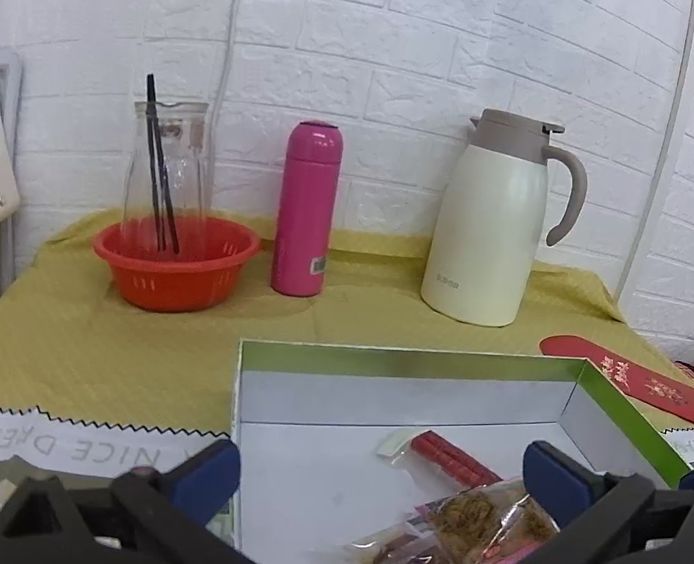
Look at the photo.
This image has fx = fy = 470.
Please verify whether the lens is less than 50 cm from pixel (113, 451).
Yep
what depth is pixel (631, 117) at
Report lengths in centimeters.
60.7 cm
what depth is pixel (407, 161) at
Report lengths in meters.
0.605 m
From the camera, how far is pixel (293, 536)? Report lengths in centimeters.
23.8 cm
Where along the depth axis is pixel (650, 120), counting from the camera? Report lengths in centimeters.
61.1 cm
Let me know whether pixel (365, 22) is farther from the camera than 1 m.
Nope
